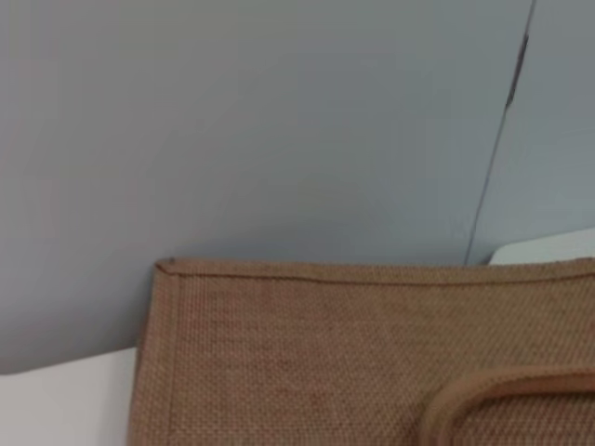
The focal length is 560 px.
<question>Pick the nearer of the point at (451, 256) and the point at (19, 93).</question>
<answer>The point at (19, 93).</answer>
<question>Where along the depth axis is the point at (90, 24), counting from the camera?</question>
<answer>0.254 metres.</answer>
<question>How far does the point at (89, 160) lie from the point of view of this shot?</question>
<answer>0.274 metres.</answer>
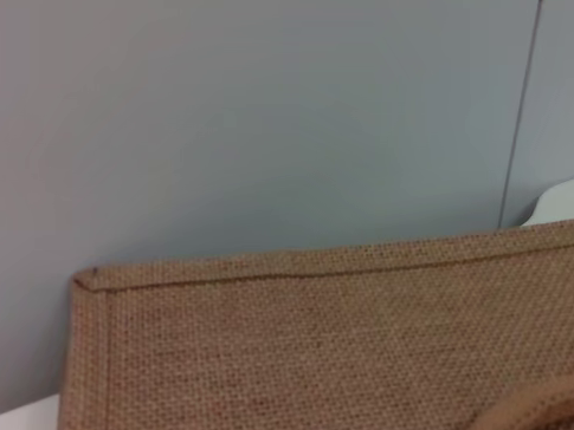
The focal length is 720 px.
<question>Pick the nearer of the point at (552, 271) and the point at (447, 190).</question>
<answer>The point at (552, 271).</answer>
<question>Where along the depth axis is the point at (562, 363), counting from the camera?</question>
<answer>0.258 metres.</answer>
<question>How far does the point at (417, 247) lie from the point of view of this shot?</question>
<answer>0.309 metres.</answer>
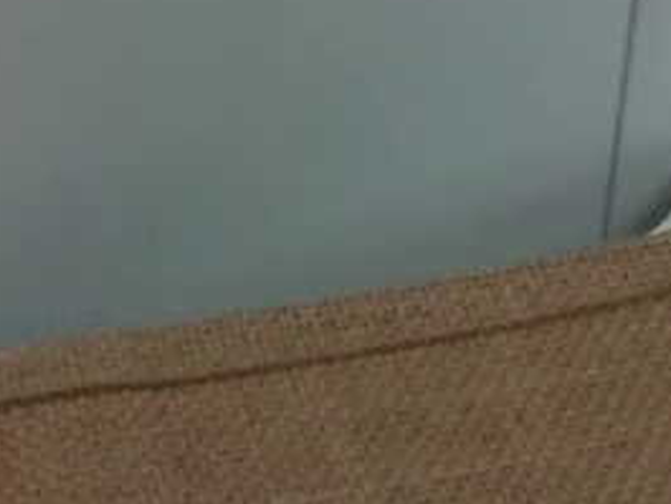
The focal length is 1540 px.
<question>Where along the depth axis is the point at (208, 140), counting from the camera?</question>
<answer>0.314 metres.</answer>
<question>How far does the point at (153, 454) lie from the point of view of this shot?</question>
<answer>0.267 metres.</answer>
